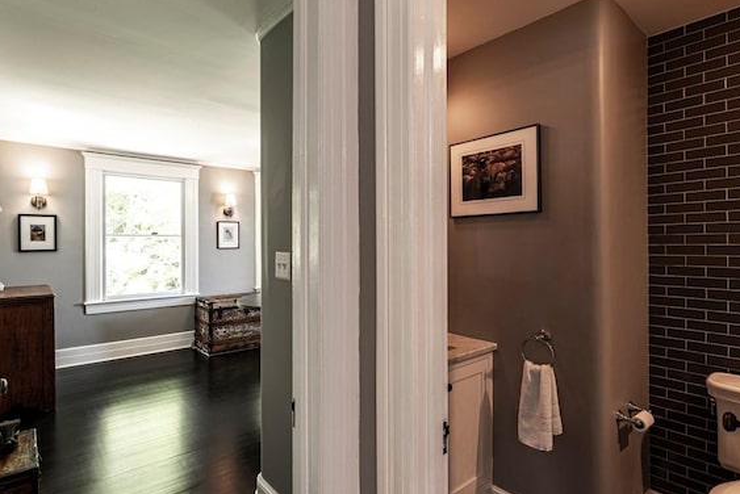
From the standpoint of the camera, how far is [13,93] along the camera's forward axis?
9.64 ft

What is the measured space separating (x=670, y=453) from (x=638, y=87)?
1785 millimetres

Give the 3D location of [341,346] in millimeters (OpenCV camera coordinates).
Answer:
(-73, 251, 1065)

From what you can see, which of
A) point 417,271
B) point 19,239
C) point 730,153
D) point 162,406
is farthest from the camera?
point 19,239

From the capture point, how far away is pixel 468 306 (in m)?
2.26

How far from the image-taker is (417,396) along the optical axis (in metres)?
0.99

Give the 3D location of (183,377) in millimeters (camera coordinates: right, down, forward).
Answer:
(-1875, 1316, 4220)

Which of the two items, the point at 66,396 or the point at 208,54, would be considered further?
the point at 66,396

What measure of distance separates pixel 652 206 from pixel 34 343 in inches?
170

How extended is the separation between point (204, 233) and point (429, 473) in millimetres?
5073

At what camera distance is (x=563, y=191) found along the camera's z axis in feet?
6.19

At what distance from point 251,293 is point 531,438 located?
14.7 ft

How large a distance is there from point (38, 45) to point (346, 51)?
213 centimetres

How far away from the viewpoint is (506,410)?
2098 mm

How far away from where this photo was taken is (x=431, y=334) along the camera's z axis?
1013 millimetres

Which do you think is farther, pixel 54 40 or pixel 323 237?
pixel 54 40

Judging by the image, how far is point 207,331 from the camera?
16.5 feet

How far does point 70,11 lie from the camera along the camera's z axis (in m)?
1.92

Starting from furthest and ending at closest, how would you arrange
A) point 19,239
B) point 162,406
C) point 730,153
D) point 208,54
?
point 19,239 > point 162,406 > point 208,54 > point 730,153

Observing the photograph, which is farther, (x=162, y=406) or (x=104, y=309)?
(x=104, y=309)

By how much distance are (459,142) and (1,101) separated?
10.9 ft

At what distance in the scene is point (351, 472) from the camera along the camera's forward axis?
1086mm

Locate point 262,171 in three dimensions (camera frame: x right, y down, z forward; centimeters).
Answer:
(-50, -35, 195)
